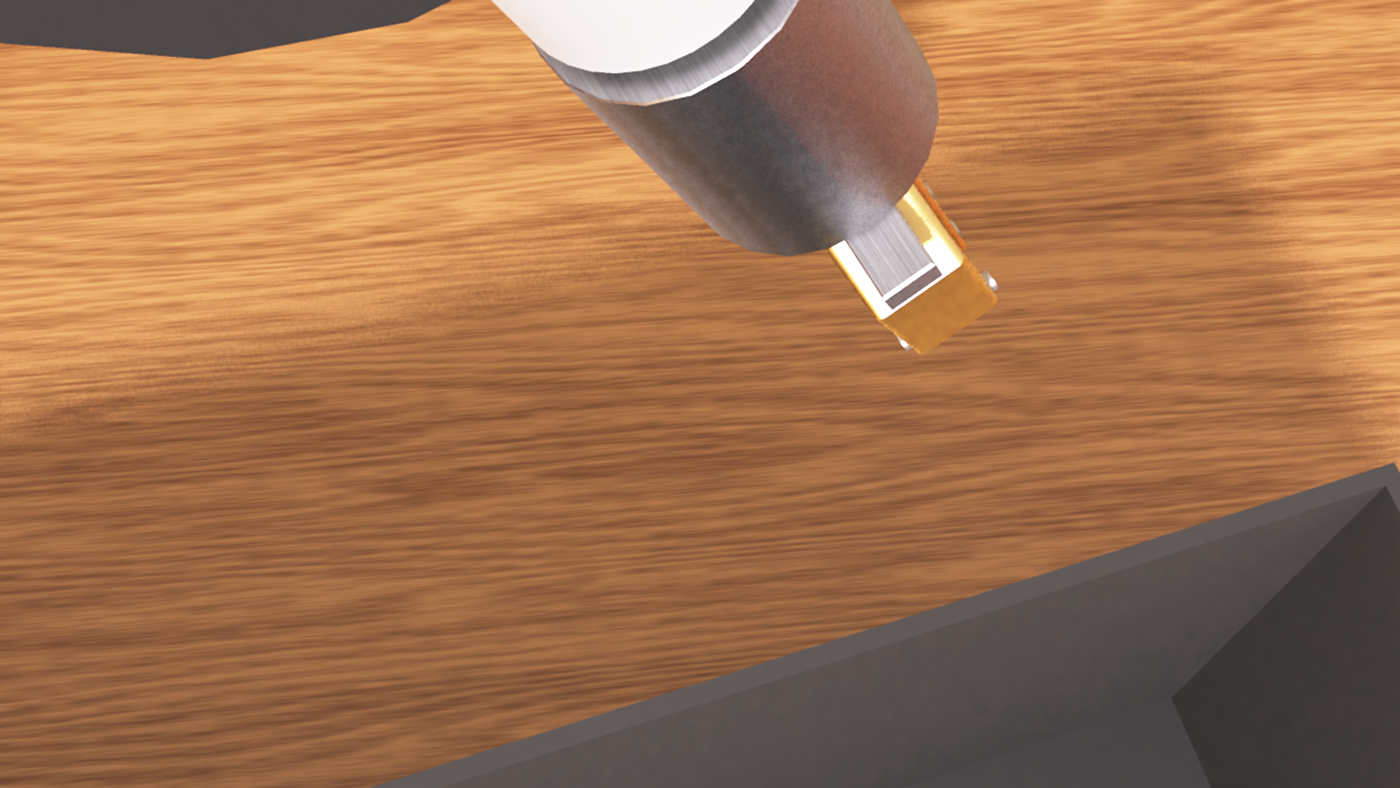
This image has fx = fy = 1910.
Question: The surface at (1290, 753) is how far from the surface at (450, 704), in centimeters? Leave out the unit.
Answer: 22.8

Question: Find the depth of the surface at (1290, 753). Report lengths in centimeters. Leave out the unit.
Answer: 48.0

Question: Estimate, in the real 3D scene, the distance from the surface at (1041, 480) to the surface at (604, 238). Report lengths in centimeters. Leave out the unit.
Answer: 15.6

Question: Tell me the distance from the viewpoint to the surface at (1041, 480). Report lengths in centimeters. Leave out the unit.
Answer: 57.8

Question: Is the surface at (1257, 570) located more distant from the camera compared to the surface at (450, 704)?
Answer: No.

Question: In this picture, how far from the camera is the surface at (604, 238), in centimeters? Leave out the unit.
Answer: 60.6

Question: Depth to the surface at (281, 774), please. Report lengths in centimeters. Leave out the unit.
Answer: 53.2

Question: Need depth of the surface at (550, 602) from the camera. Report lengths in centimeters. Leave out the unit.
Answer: 55.6

